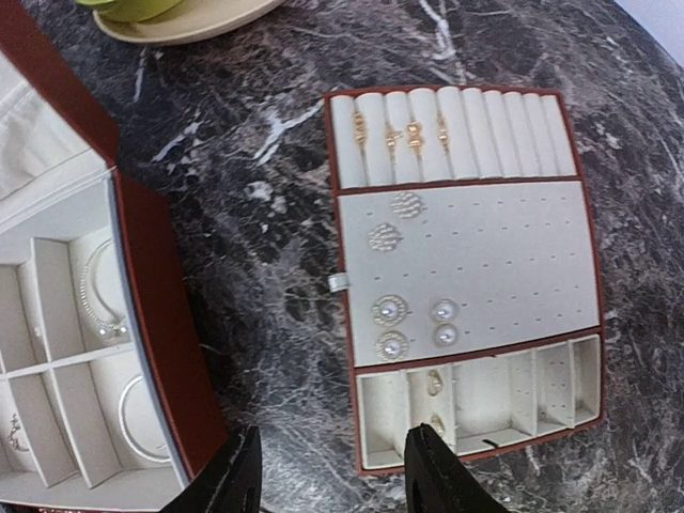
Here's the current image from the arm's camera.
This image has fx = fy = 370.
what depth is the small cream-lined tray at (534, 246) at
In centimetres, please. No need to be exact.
Somewhere near 18 cm.

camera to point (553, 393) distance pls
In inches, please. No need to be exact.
Somewhere near 7 in.

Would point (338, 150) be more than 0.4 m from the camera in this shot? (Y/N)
N

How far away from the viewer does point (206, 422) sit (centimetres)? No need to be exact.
18 cm, roughly.

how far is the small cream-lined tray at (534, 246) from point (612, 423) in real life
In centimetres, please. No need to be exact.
Best guess: 15 cm.

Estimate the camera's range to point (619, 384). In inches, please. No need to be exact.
The depth is 8 in.

